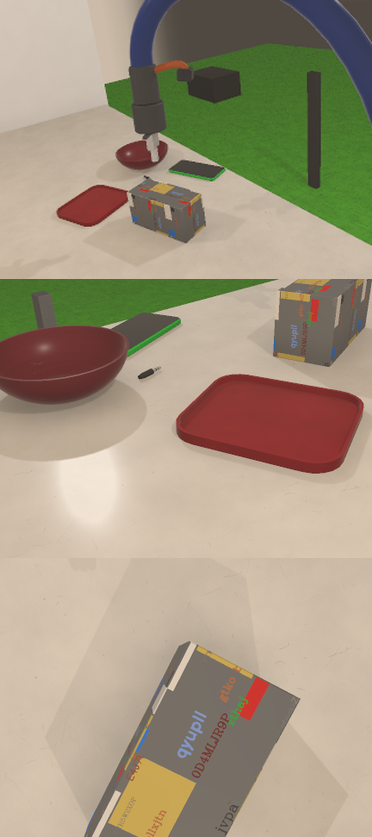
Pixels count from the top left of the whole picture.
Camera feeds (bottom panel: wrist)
How far is it from the box located at (184, 770) over to the point at (101, 714) in centimeters? Roughly is fine. Digits only. 10
What's the distance from my viewpoint to the point at (330, 795) in centimeters? Roughly is fine. Digits only. 33
What's the distance between the point at (13, 829) and the point at (348, 651) in centimeters? Roughly is fine. Digits only. 29
how far away is the box located at (184, 770) from the camera in this shot
Give it in centimeters. Roughly is fine. Digits only. 24
Compute the depth of the point at (91, 641) in camera coordinates. Give it in centimeters. Roughly is fine. Digits only. 31
Distance of the point at (204, 784) from the lens in centimeters? Roughly is fine. Digits only. 24
Which is nearer to us in this shot, the point at (101, 714) or the point at (143, 769)? point at (143, 769)
Estimate the camera's range to the point at (348, 651). Give it in centimeters. Roughly is fine. Digits only. 32
